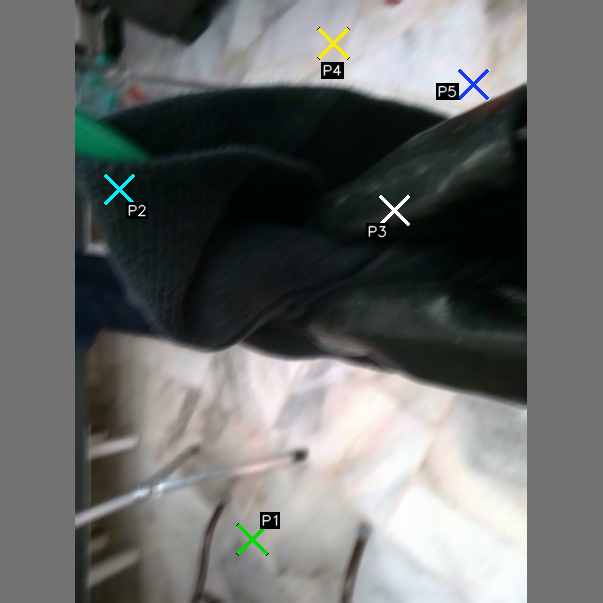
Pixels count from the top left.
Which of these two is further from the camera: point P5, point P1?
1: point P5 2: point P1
2
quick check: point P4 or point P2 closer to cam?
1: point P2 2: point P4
1
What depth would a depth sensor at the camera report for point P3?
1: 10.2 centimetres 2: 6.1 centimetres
2
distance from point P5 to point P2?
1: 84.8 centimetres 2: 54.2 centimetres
1
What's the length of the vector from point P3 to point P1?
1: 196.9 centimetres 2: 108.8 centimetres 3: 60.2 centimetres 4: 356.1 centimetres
2
